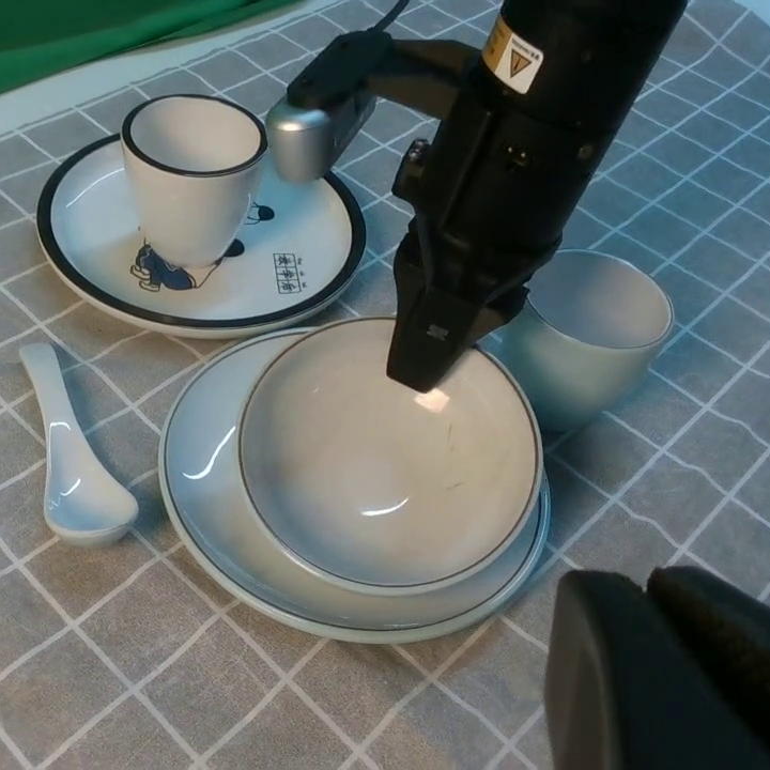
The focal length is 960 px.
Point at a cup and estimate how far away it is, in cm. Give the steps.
Position in the image: (196, 142)
Endpoints: (194, 95), (194, 268)
Apparent size = 268 - 95 = 173 px
True size ≈ 9.4 cm
Depth = focal length · true size / apparent size = 960 · 9.4 / 173 = 52.2 cm
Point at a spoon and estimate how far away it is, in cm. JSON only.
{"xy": [87, 504], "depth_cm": 43.3}
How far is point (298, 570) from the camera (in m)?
0.41
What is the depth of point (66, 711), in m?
0.38
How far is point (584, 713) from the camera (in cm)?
10.3
